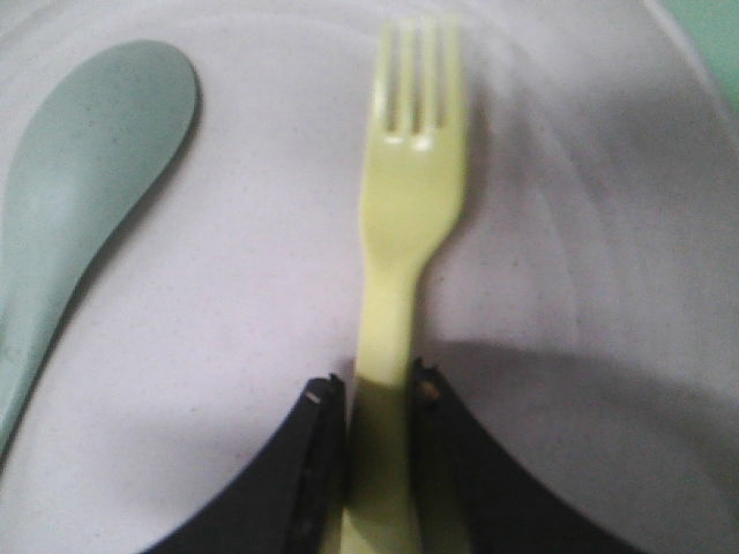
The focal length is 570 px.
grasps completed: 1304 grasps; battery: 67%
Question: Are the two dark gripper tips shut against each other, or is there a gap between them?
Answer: slightly open, with a gap

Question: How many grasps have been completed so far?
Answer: 1304 grasps have been completed.

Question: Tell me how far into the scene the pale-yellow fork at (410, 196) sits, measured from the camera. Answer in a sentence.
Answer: The camera is 0.123 metres from the pale-yellow fork at (410, 196).

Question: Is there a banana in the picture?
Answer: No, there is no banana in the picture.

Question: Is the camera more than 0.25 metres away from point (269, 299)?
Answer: No

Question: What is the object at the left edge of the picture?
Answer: a grey-green spoon

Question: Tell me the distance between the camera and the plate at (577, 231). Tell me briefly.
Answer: Roughly 0.131 metres.

